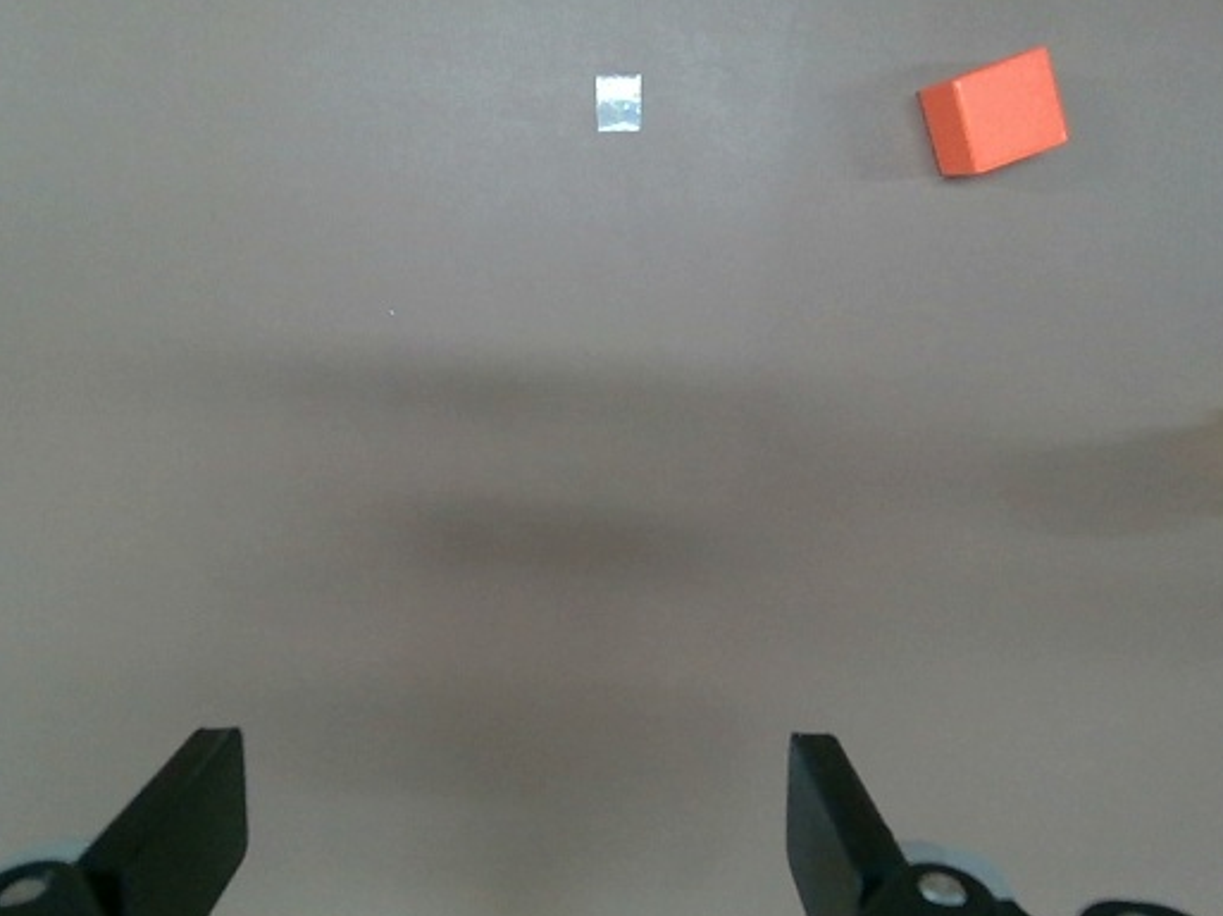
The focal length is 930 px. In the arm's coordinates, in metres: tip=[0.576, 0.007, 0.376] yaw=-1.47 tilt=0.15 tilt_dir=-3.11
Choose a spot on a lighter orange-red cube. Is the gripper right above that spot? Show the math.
Lighter orange-red cube: at (992, 110)
Spot straight below the gripper: (566, 355)
Error right in the image ≈ 0.217 m
Error up in the image ≈ 0.130 m
Image right, in the arm's axes = (cos(yaw), sin(yaw)) = (cos(-1.47), sin(-1.47)) = (0.101, -0.995)
Image up, in the arm's axes = (-sin(yaw), cos(yaw)) = (0.995, 0.101)
Move = error right × image right + error up × image up = 0.217 × (0.101, -0.995) + 0.130 × (0.995, 0.101) = (0.151, -0.203) m
Target = tip + move = (0.576, 0.007) + (0.151, -0.203) = (0.727, -0.196) m
Distance to move = √(0.151² + (-0.203)²) = 0.253 m
Lined up (within 0.02 m)? 0.253 ≥ 0.02, so no
